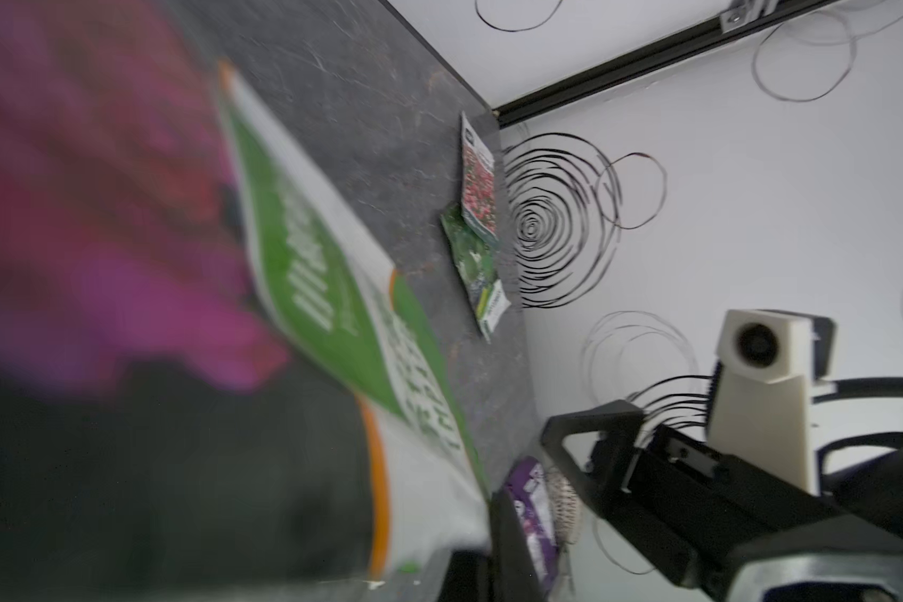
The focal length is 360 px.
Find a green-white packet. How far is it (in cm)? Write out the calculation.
Location: (471, 252)
Edges: (452, 203), (498, 320)
Size in the image = √((498 − 452)² + (320 − 203)²) = 126 px
Physical size ≈ 17.6 cm
Distance = focal length × physical size / size in the image = 360 × 17.6 / 126 = 50.3 cm
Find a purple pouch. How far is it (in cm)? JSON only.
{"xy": [528, 490], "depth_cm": 50.6}
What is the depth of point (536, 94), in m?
0.672
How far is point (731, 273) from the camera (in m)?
0.568
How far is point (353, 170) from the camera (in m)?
0.320
